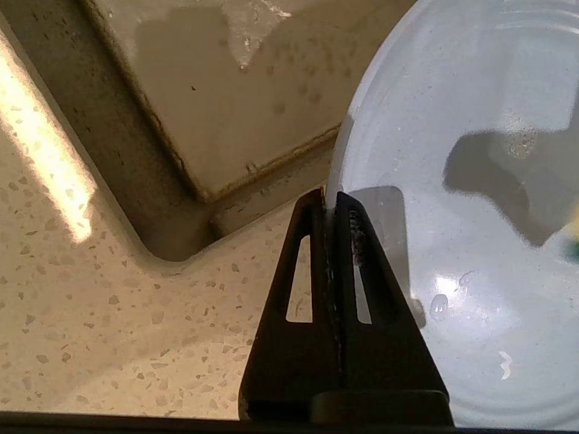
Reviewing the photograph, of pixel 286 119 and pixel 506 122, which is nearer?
pixel 506 122

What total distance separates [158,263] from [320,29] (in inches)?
11.25

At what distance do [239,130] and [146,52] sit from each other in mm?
99

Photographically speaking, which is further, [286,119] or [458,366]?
[286,119]

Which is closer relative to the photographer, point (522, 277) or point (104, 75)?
point (522, 277)

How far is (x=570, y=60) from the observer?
14.6 centimetres

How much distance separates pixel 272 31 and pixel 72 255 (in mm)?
279

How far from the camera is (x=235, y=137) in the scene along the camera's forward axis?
0.353 metres

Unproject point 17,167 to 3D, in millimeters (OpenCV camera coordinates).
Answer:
(-100, -18, 141)

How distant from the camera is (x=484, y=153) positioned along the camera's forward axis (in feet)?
0.491

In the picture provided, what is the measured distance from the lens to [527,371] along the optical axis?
162mm

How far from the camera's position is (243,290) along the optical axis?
0.537 feet

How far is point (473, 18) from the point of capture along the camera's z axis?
12.9 centimetres

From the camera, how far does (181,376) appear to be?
16.0 centimetres

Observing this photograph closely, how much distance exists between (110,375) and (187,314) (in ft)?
0.126

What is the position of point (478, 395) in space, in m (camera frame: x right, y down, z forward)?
(0.075, 0.071, 0.154)

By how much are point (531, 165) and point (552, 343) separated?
0.076 meters

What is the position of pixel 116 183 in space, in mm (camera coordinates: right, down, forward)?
(-75, -14, 167)

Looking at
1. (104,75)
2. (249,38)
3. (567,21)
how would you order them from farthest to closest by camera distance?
(249,38)
(104,75)
(567,21)

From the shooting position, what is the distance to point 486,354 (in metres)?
0.159

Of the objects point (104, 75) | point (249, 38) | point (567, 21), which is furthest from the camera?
point (249, 38)

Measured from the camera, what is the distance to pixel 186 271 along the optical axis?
0.518 feet

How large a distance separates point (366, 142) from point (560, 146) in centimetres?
8.6
